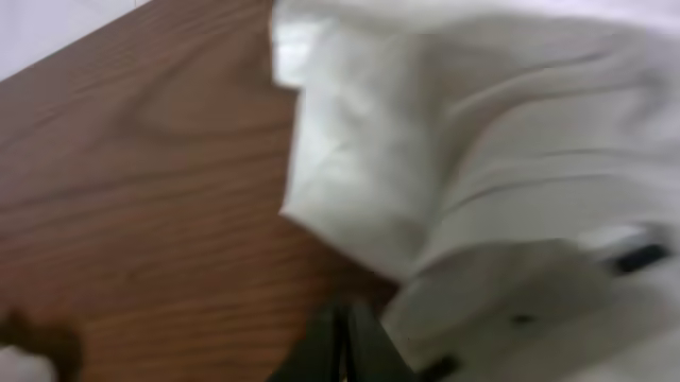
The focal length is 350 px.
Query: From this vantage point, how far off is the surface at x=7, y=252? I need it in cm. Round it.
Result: 21 cm
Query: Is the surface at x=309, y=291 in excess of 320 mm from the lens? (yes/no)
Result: No
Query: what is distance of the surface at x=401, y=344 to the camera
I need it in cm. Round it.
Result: 11 cm
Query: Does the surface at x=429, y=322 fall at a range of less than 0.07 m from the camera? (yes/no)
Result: No
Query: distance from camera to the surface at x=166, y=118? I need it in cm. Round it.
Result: 19 cm
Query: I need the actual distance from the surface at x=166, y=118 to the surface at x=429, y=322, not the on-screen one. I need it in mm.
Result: 173 mm
